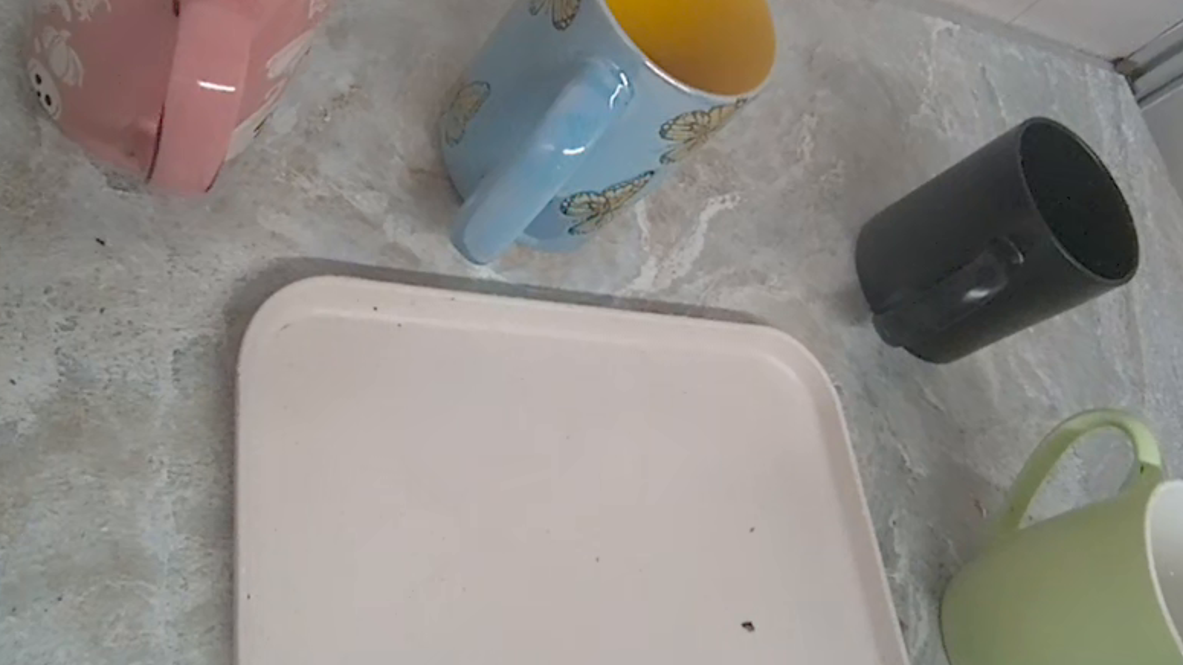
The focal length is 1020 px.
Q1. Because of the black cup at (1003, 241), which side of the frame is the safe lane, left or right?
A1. left

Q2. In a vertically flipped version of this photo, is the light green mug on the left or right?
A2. right

